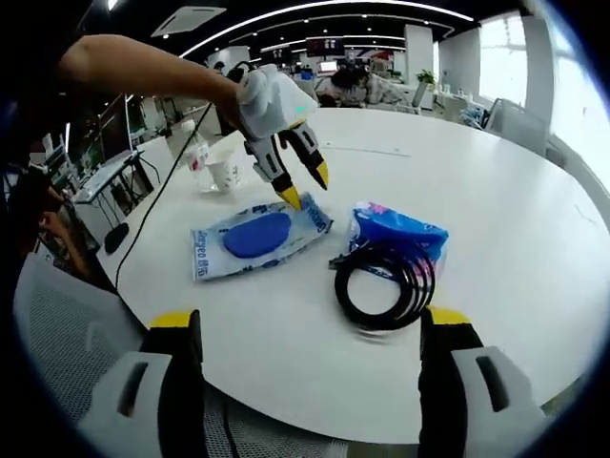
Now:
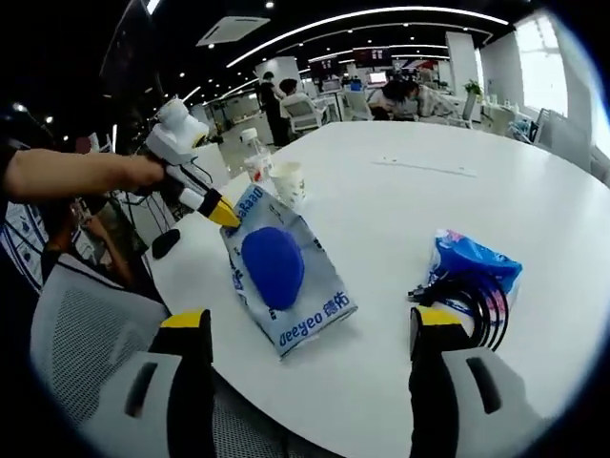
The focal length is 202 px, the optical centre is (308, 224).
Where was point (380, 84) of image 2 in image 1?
[330, 73]
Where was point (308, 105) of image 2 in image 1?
hidden
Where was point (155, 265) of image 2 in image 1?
[109, 260]
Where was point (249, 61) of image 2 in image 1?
[201, 51]
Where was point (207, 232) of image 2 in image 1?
[155, 223]
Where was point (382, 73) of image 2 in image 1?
[333, 62]
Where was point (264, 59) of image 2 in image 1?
[217, 49]
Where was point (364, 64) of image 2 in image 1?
[316, 53]
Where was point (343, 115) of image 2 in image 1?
hidden
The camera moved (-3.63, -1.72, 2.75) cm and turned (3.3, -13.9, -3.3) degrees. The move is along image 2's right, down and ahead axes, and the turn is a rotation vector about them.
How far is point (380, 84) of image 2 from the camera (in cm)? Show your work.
In image 1: (330, 73)
Lens distortion: too large to triangulate
Depth ≈ 246.5 cm
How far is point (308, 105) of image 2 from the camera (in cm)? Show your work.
In image 1: hidden, so can't triangulate
Depth ≈ 247.0 cm
